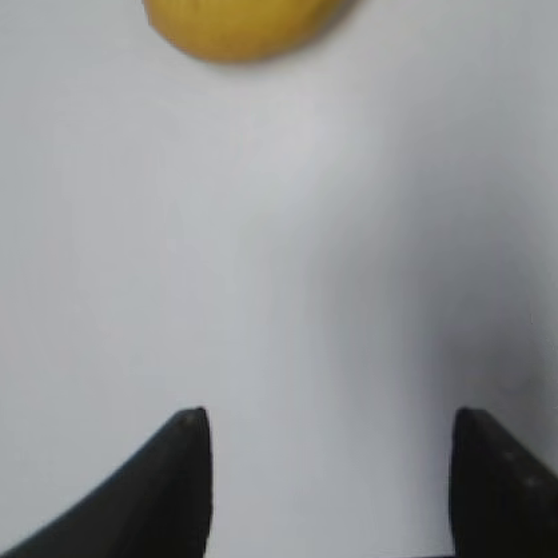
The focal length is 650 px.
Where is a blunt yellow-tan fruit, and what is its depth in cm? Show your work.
Pixel: (218, 22)
Edges: (151, 22), (326, 22)
Size in pixels = 326 − 151 = 175 px
Actual size ≈ 6.0 cm
Depth = focal length × actual size ÷ size in pixels = 650 × 6.0 ÷ 175 = 22.3 cm
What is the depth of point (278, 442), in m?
0.303
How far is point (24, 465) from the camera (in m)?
0.310
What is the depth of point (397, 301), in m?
0.287
